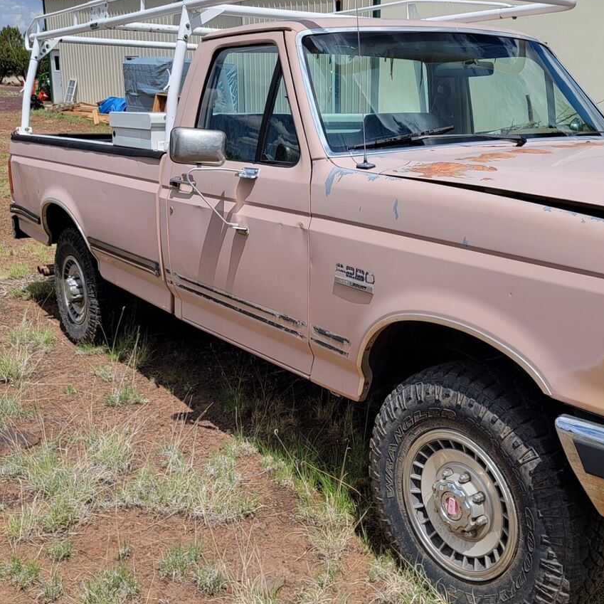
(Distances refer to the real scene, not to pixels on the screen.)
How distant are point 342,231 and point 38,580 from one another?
1838mm

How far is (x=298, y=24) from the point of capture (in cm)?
362

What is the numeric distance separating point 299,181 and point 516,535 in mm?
1658

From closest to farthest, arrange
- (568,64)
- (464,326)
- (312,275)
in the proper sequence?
(464,326) → (312,275) → (568,64)

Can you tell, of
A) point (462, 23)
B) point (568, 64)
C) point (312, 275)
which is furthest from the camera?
point (568, 64)

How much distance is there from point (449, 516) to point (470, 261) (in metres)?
0.94

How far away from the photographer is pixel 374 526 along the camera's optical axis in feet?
11.7

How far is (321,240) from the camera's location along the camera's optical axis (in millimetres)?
3235

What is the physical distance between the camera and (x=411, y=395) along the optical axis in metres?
2.93

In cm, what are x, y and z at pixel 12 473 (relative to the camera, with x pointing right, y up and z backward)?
(-145, -85, -404)

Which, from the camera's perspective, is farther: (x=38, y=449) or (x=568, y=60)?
(x=568, y=60)

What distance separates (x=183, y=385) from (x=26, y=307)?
234 cm

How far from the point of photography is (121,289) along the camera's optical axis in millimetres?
5640

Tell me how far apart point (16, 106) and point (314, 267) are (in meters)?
30.0

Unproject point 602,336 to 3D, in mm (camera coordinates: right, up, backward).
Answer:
(864, -98, -2255)

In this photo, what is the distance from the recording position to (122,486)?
3.91 m

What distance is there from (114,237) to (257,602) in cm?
272

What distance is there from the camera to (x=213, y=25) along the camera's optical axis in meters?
9.29

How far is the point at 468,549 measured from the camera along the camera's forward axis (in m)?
2.88

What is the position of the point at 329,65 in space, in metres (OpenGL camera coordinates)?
(0.12, 1.08, -3.56)

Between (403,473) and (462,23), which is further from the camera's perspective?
(462,23)

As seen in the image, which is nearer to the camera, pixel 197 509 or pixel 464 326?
pixel 464 326

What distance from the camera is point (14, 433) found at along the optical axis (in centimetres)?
450
